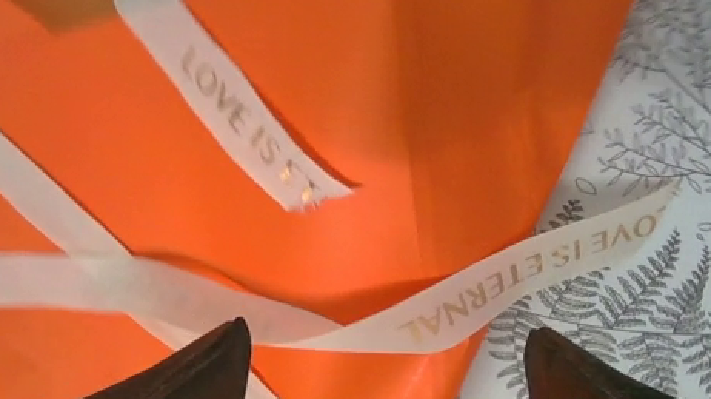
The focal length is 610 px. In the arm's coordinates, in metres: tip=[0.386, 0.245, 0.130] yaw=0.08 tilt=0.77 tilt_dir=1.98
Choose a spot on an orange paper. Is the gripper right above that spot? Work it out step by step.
Orange paper: pixel (428, 53)
Spot straight below the gripper: (447, 286)
Error right in the picture ≈ -0.003 m
Error up in the picture ≈ 0.076 m
Picture right, in the arm's axes = (cos(yaw), sin(yaw)) = (cos(0.08), sin(0.08)) = (0.997, 0.080)
Picture up, in the arm's axes = (-sin(yaw), cos(yaw)) = (-0.080, 0.997)
Move = error right × picture right + error up × picture up = -0.003 × (0.997, 0.080) + 0.076 × (-0.080, 0.997) = (-0.009, 0.076) m
Target = tip + move = (0.386, 0.245) + (-0.009, 0.076) = (0.377, 0.321) m
Distance to move = √((-0.009)² + 0.076²) = 0.077 m
Lined up (within 0.02 m)? 0.077 ≥ 0.02, so no
